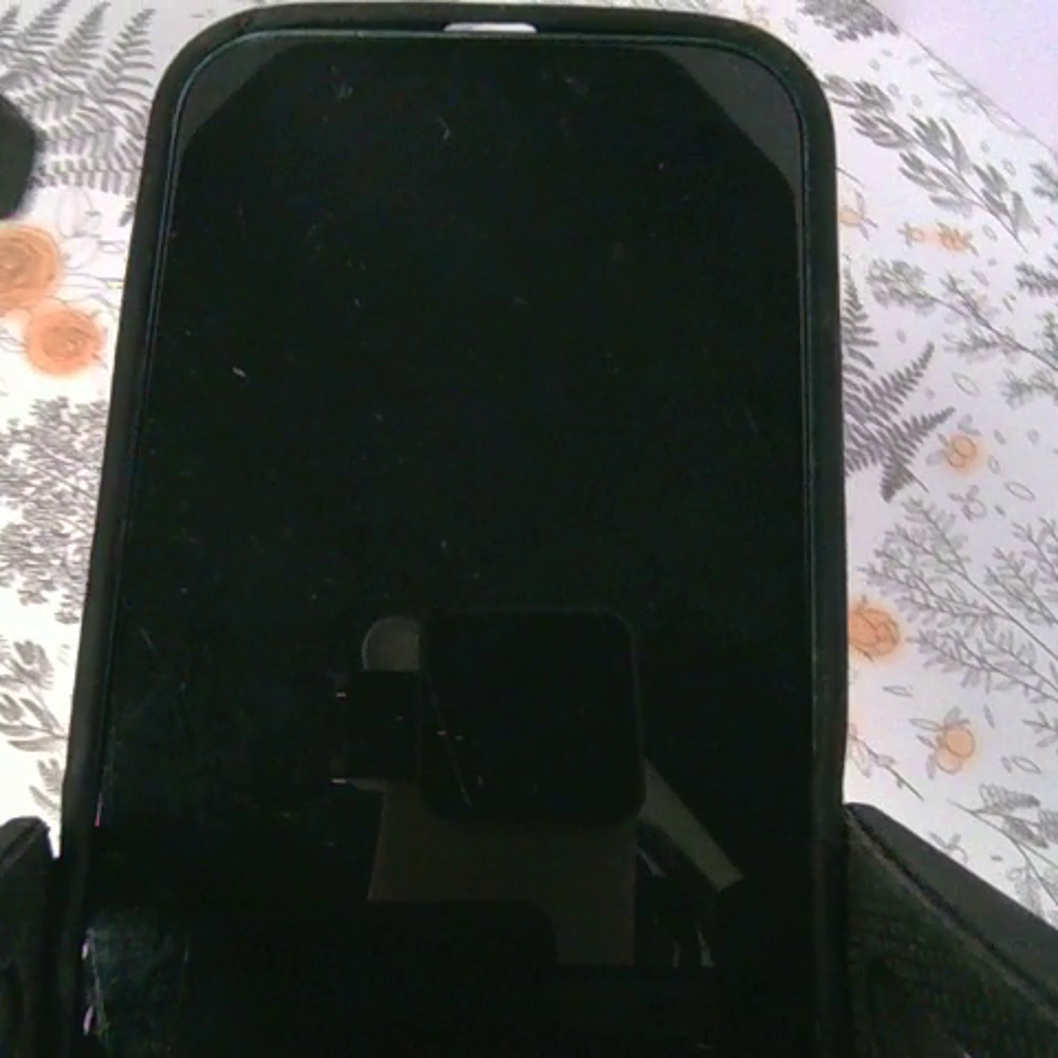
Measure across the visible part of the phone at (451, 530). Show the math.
True size ≈ 7.2 cm
Edges: (102, 530), (840, 530)
Size in pixels = 840 - 102 = 738 px
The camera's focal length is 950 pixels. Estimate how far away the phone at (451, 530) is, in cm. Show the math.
Distance from the camera = focal length · true size / size in pixels = 950 · 7.2 / 738 = 9.3 cm
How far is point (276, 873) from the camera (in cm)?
8.8
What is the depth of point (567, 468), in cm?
9.1
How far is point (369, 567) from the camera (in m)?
0.09
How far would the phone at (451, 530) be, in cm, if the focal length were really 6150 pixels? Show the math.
Distance from the camera = focal length · true size / size in pixels = 6150 · 7.2 / 738 = 60.0 cm
